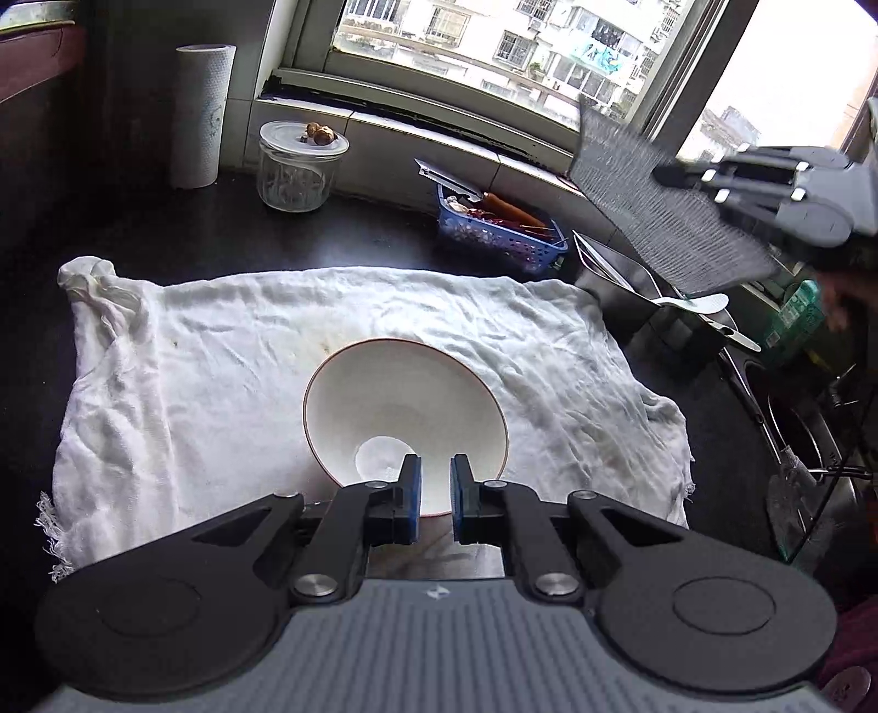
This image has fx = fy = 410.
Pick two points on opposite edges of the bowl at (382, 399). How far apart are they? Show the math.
Physical span ≈ 11.7 cm
Opposite edges: (307, 387), (505, 460)
Span in the image = √((505 - 307)² + (460 - 387)²) = 211 px
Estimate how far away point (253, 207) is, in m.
0.417
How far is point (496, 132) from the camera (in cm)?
50.1
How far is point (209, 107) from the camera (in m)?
0.346
